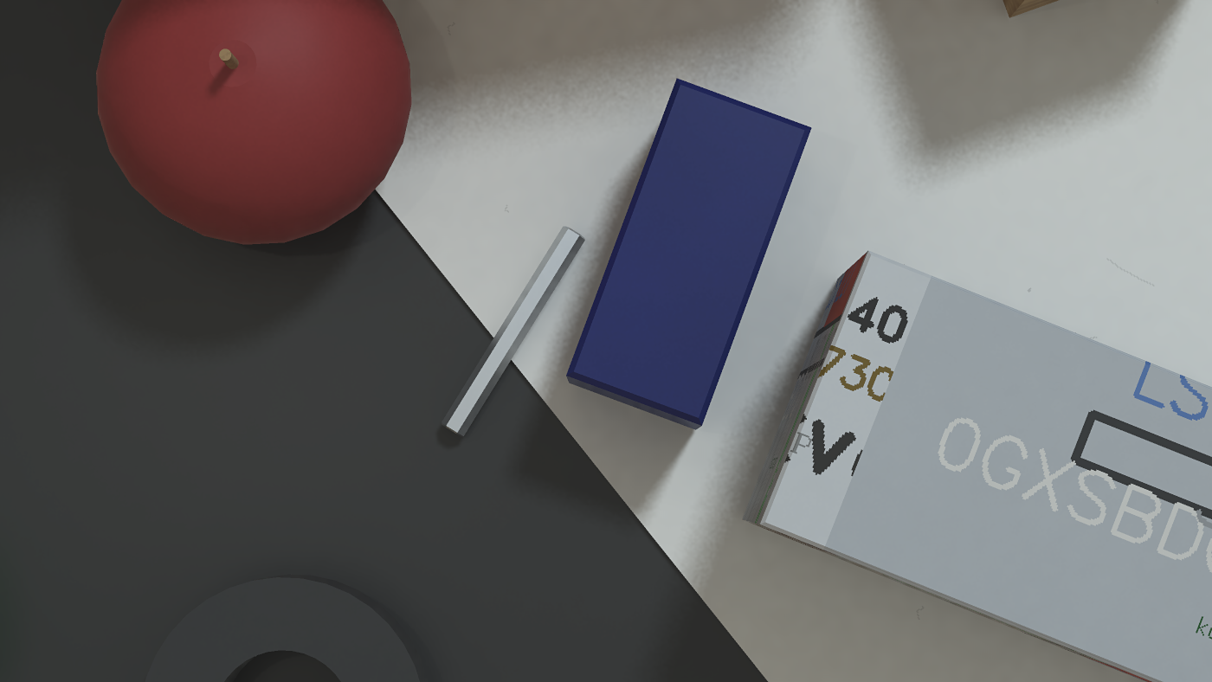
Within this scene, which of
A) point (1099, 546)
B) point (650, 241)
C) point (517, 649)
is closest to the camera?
point (1099, 546)

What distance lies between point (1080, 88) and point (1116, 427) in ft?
0.357

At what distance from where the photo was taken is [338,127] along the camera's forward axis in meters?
0.520

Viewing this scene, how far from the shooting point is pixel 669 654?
570mm

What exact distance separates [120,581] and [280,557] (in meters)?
0.038

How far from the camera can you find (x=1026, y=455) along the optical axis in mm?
501

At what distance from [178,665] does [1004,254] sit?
0.215 metres

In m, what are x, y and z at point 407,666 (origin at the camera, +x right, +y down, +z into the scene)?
(-0.045, 0.074, 0.551)

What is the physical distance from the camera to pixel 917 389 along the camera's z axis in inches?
19.75

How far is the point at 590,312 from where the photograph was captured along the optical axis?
1.749 ft

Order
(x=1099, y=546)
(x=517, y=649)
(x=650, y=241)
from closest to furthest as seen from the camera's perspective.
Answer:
(x=1099, y=546), (x=650, y=241), (x=517, y=649)

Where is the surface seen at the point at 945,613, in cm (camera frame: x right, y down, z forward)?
(8.0, 6.4, 56.9)

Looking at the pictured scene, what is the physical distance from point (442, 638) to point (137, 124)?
142mm

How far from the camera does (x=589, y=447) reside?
57.1cm

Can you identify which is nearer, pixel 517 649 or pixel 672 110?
pixel 672 110

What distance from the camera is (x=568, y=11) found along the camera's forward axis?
57.8 cm

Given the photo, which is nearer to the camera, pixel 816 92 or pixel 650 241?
pixel 650 241

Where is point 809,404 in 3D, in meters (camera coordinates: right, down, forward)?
(0.042, 0.013, 0.502)

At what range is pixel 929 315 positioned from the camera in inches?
19.79

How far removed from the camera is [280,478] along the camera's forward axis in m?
0.572

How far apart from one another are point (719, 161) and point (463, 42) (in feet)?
0.262

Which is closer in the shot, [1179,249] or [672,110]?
[672,110]

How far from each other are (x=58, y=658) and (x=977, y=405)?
226mm
